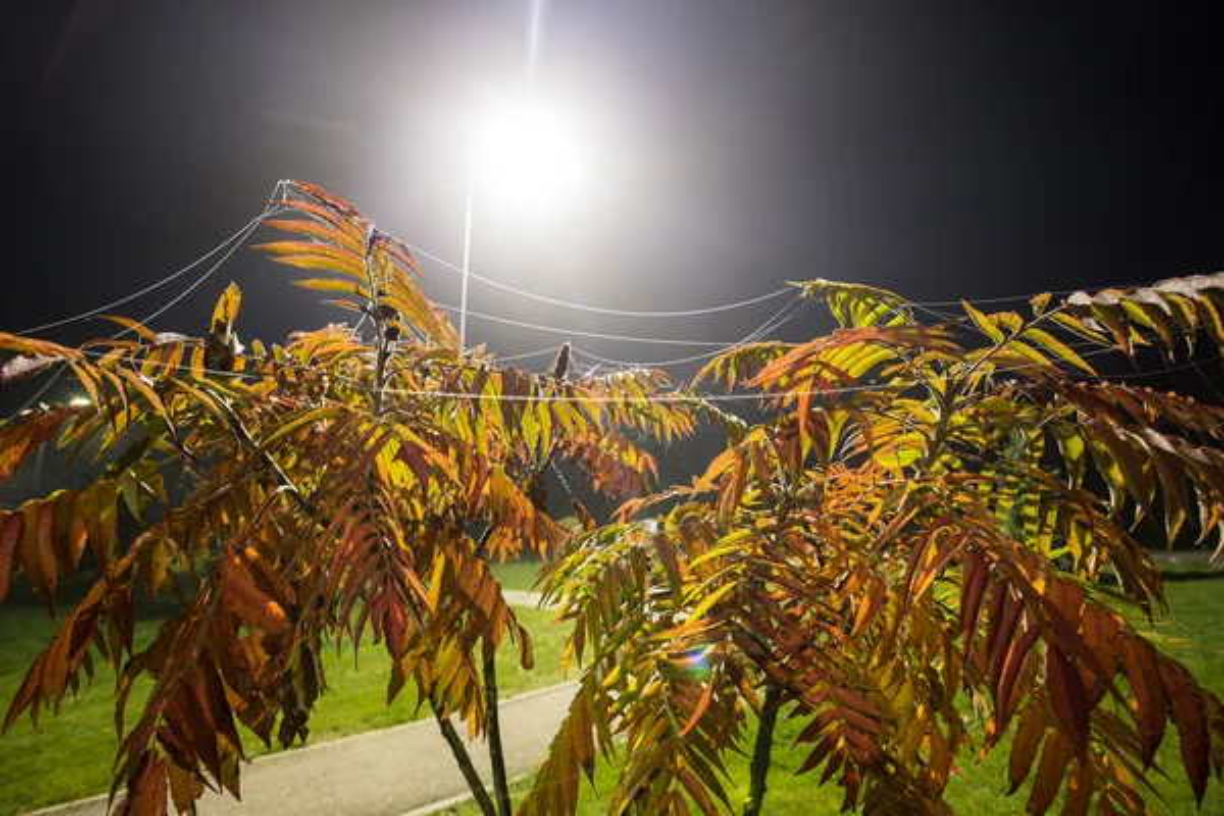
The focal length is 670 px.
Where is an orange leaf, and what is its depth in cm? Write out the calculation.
Pixel: (1188, 723)
Edges: (1174, 661), (1202, 802)
Size in pixels = √((1202 − 1174)² + (802 − 661)²) = 144 px
True size ≈ 10.0 cm
Distance from the camera = focal length × true size ÷ size in pixels = 670 × 10.0 ÷ 144 = 46.5 cm
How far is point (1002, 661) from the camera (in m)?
0.45
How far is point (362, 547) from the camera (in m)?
0.59
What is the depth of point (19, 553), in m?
0.53
